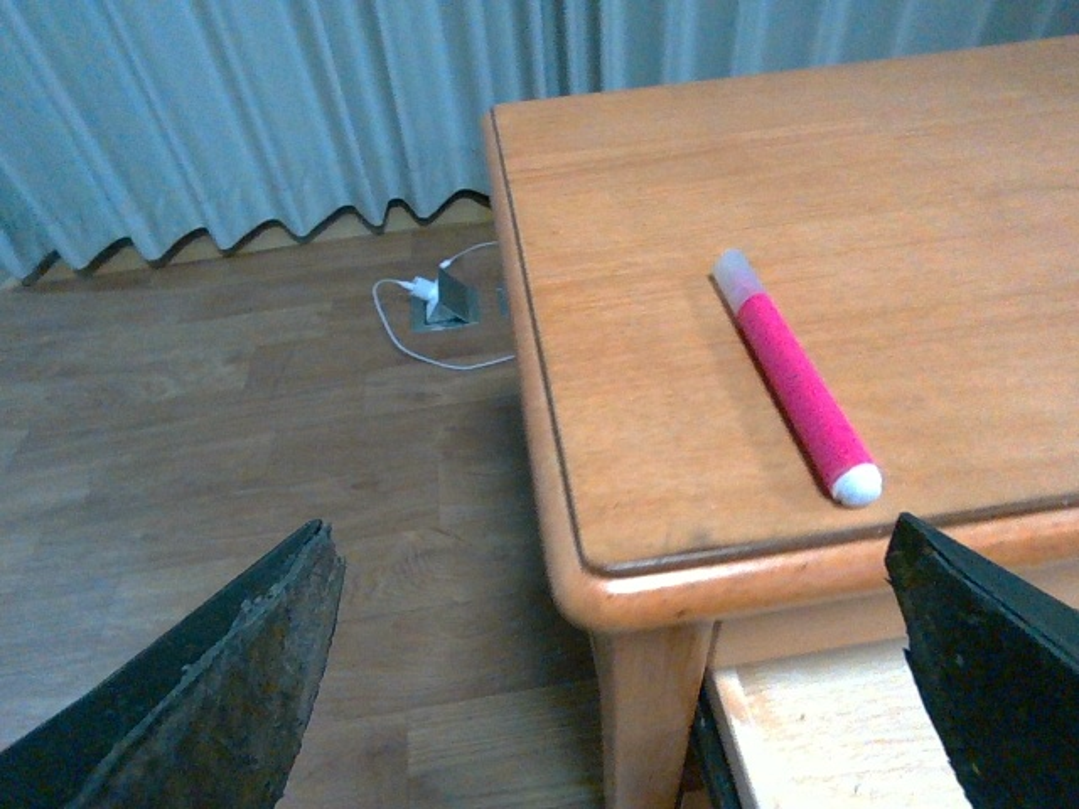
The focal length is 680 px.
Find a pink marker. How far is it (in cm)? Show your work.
Location: (796, 380)
Edge pixels: (771, 393), (815, 367)
Size in pixels = sqrt((815 - 771)^2 + (393 - 367)^2) = 51 px
True size: about 1.7 cm
Distance = focal length * true size / size in pixels = 680 * 1.7 / 51 = 22.7 cm
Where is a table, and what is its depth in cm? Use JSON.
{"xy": [675, 152], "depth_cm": 43.7}
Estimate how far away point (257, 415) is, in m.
1.079
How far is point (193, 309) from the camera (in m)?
1.332
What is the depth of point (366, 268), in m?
1.398
